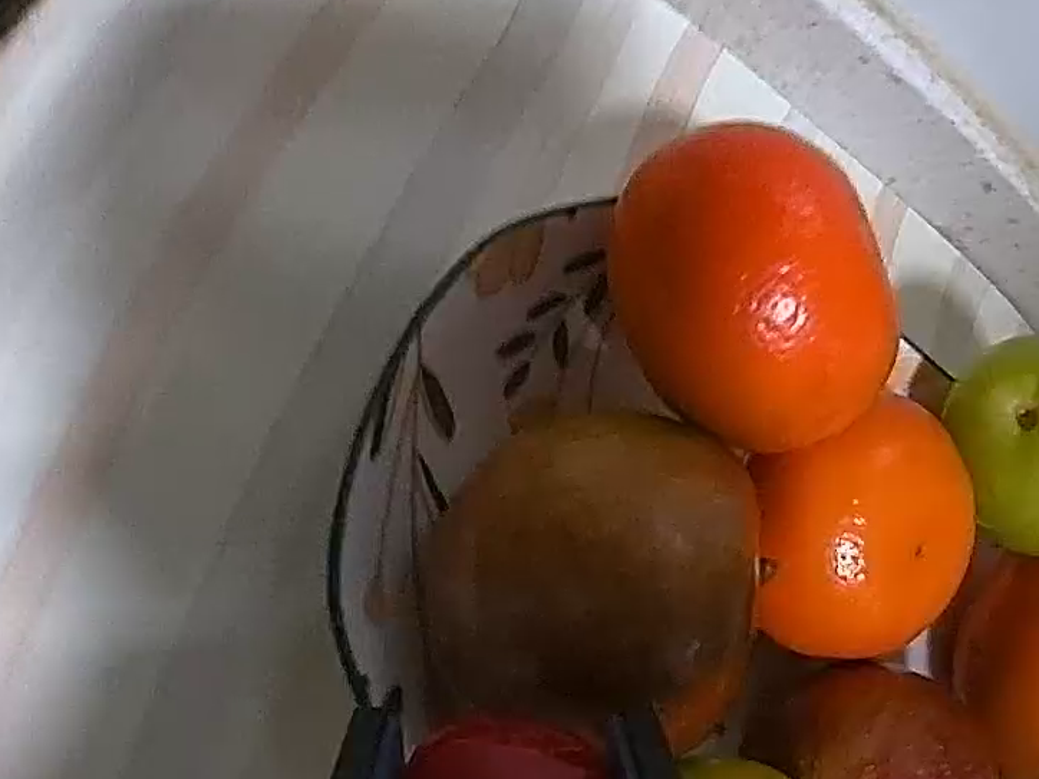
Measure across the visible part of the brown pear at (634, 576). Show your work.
True size ~ 5.9 cm
Opposite edges: (418, 552), (756, 590)
Apparent size = sqrt((756 - 418)**2 + (590 - 552)**2) = 340 px
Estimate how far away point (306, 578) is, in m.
0.180
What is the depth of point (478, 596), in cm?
14.2
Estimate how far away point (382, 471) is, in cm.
16.1
